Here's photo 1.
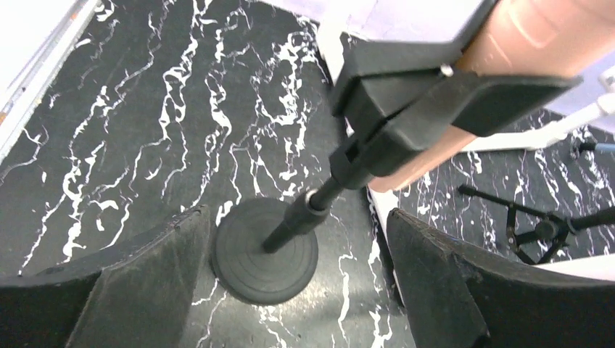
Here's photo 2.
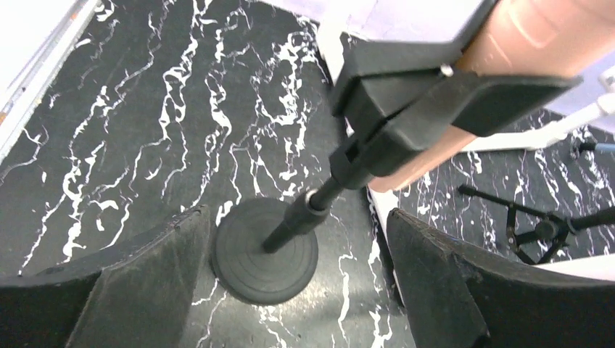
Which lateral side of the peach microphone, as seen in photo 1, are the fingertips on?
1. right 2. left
2

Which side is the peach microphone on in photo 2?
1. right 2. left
1

